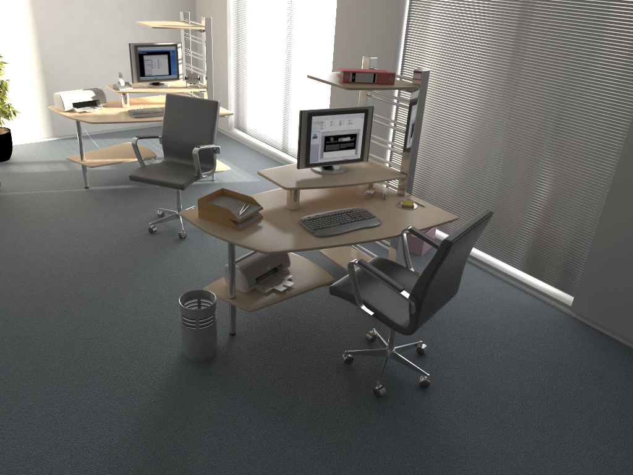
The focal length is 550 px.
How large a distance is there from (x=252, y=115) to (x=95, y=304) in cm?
371

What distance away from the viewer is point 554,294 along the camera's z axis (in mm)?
4017

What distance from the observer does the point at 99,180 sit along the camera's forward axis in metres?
5.55

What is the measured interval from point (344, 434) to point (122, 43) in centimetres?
573

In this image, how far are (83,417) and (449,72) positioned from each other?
349 cm

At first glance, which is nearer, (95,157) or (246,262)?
(246,262)

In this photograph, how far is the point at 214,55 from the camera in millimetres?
6985

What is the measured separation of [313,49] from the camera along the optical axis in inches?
225

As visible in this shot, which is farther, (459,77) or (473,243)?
(459,77)

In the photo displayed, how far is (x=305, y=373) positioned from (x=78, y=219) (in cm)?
271

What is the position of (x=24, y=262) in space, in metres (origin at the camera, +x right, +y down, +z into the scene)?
(-2.17, 0.19, 4.07)

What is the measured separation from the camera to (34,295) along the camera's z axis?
12.1ft

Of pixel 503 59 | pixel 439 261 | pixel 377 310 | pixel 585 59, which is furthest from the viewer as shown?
pixel 503 59

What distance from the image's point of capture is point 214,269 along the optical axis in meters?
4.15

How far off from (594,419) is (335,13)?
13.1ft

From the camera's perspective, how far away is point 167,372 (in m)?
3.11

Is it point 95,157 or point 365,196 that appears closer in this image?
point 365,196

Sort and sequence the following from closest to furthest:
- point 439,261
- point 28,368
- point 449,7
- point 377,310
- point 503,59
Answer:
1. point 439,261
2. point 377,310
3. point 28,368
4. point 503,59
5. point 449,7

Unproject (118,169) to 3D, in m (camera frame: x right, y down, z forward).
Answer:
(-2.12, -0.73, 5.87)

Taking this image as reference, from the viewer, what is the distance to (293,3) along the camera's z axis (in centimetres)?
562

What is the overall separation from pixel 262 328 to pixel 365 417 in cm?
95

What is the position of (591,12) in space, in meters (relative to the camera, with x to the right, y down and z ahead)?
(1.69, -1.38, 3.38)

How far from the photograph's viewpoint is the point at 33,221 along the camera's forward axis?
4.66 metres
